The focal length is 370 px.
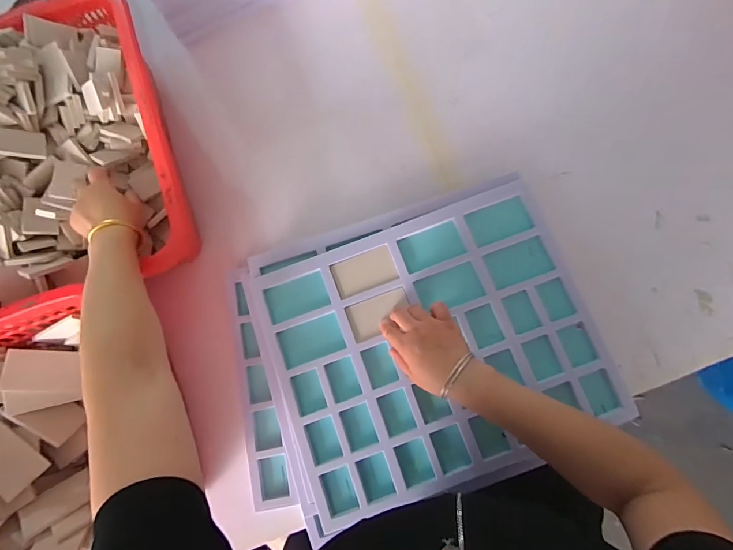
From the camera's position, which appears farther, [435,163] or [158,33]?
[158,33]

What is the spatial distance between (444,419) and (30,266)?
605mm

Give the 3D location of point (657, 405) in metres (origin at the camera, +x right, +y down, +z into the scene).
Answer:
(0.928, 0.415, 1.164)

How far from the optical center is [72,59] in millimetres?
553

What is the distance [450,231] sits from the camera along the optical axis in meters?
0.545

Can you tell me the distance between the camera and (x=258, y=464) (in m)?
0.545

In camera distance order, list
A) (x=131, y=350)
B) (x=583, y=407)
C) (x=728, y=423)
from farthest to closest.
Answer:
(x=728, y=423), (x=583, y=407), (x=131, y=350)

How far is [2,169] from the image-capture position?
21.02 inches

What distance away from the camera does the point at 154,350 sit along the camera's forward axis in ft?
1.244

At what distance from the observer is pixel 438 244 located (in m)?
0.548

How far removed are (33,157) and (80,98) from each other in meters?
0.106

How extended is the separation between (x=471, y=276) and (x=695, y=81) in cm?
72.4

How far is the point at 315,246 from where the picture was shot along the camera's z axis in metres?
0.574

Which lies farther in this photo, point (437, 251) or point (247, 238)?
point (247, 238)

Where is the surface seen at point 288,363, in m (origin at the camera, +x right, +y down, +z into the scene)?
(-0.108, 0.125, 0.533)

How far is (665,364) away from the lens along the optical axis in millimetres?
512

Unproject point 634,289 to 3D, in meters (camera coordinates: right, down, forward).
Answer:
(0.413, 0.022, 0.560)

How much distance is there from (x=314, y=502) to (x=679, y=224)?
654 mm

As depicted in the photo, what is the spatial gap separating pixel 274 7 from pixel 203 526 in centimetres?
72.3

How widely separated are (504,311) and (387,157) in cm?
32.2

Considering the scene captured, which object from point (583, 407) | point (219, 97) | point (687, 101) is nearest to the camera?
point (583, 407)

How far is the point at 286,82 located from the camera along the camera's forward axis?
66.7cm

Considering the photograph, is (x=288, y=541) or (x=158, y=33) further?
(x=158, y=33)
